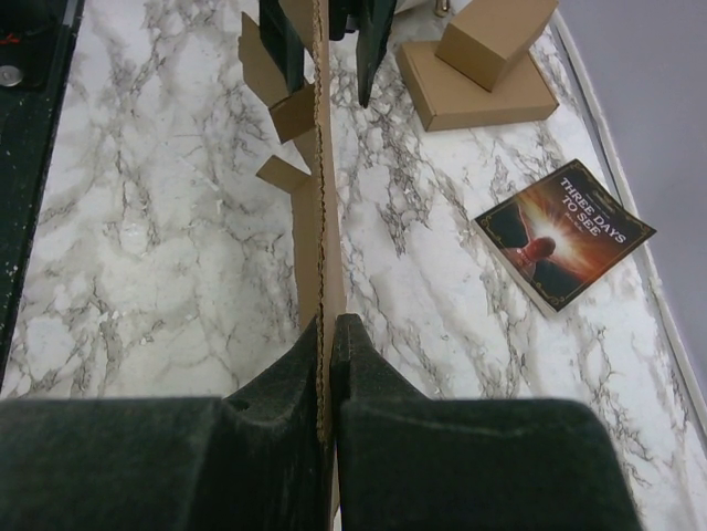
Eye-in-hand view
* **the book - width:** 6 inches
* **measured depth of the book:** 22 inches
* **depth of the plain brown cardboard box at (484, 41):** 22 inches
